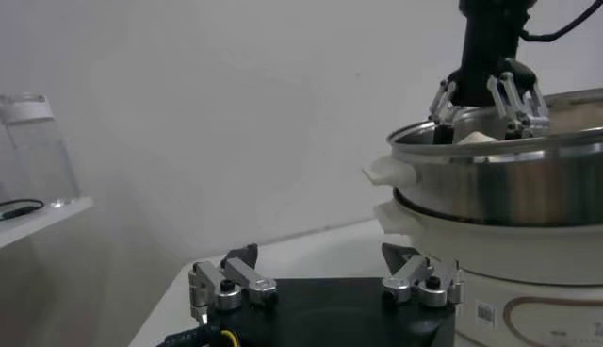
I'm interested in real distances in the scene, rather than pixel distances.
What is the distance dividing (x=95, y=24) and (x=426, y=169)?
67.2 centimetres

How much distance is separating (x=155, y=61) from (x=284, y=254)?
1.546 feet

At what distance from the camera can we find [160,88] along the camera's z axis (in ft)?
2.085

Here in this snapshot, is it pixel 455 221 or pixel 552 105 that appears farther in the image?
pixel 552 105

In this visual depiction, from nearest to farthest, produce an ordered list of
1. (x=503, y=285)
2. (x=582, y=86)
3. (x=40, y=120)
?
(x=503, y=285) → (x=40, y=120) → (x=582, y=86)

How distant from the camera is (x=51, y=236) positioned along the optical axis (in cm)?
69.5

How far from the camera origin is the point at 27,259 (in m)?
0.705

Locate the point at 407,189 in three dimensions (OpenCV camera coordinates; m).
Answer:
(0.114, 0.014, 0.342)

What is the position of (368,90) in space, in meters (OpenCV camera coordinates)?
(0.137, -0.182, 0.660)

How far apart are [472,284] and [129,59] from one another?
695mm

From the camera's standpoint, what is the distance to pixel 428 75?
25.93 inches

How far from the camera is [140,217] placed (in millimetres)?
696

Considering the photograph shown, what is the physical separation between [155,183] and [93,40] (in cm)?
30.7

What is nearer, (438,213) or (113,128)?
(438,213)

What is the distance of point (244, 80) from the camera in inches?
25.28

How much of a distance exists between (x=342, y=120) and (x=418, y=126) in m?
0.237

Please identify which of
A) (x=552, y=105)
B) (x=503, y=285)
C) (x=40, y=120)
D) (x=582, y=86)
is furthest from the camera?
(x=582, y=86)

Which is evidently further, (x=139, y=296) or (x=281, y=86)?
(x=139, y=296)

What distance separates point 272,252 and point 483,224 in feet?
1.547

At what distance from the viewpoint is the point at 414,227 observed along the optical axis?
1.103ft

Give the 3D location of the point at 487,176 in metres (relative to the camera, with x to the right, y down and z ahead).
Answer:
(0.150, 0.000, 0.251)

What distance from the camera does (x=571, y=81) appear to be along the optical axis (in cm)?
67.4

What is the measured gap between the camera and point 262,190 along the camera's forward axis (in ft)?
2.287
